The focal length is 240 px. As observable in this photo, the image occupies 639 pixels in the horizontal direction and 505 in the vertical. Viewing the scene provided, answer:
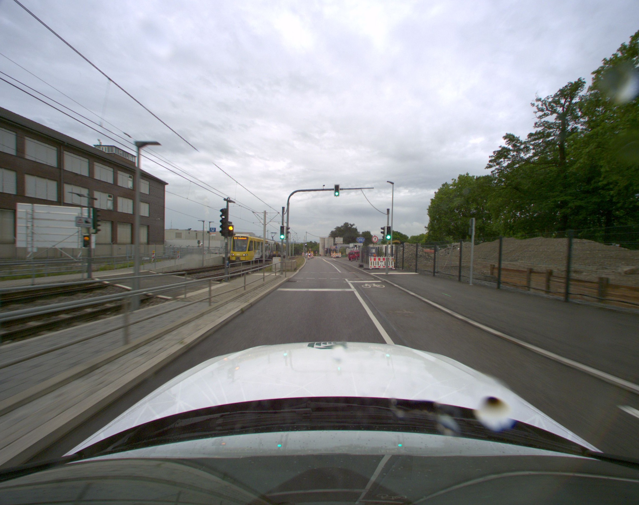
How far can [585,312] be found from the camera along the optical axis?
18.4 ft

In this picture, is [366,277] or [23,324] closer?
[23,324]

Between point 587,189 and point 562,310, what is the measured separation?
1401 inches

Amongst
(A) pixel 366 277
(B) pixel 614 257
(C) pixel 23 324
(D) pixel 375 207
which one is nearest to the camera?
(C) pixel 23 324

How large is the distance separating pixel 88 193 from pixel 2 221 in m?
10.7

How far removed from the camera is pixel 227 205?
12.3m

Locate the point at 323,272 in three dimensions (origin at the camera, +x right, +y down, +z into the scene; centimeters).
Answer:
(-8, 156, 1785)

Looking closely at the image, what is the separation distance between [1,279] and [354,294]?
1653cm

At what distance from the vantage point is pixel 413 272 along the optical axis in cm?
1695

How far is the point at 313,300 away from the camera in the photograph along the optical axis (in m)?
7.56

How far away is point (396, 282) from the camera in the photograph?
11.1 meters

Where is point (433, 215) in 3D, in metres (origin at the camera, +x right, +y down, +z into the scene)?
(33.78, -10.80, 73.52)

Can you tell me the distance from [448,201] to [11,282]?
81096 mm

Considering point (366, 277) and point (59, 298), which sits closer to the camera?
point (59, 298)

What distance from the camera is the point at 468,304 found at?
6458 millimetres

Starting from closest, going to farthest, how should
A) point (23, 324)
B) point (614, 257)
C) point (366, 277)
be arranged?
point (23, 324)
point (366, 277)
point (614, 257)

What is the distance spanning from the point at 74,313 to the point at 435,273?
17332mm

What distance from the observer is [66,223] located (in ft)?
57.4

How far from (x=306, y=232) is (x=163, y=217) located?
32406mm

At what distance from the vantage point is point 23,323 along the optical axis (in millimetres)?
5831

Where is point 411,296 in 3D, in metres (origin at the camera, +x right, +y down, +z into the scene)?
(2.85, 1.48, 7.84)

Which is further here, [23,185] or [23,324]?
[23,185]

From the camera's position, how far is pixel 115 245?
40.2 m
